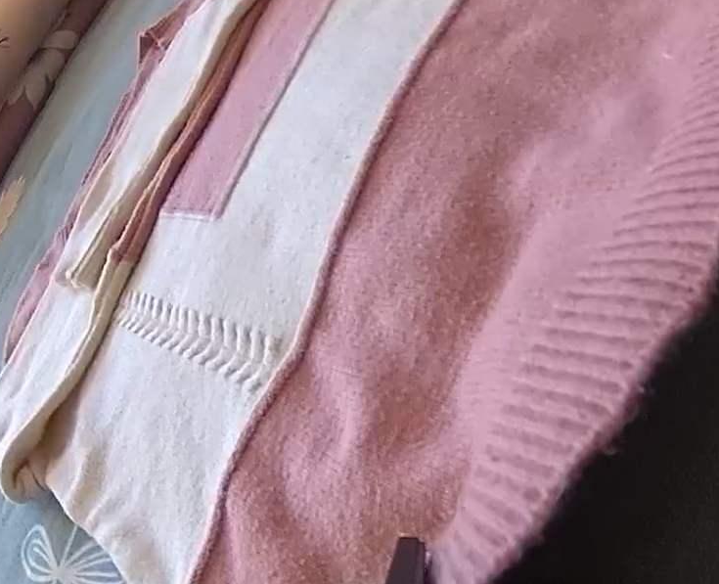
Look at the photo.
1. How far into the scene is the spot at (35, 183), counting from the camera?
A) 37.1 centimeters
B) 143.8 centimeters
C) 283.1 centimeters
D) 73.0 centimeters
D
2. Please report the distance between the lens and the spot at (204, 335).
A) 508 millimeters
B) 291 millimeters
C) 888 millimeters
B
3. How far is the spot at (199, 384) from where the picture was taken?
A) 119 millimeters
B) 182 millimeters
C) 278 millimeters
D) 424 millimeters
C
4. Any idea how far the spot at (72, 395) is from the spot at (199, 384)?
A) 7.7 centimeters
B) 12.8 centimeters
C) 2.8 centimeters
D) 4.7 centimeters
B
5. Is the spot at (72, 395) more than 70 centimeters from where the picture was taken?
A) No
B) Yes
A
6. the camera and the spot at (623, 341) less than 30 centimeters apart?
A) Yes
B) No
A
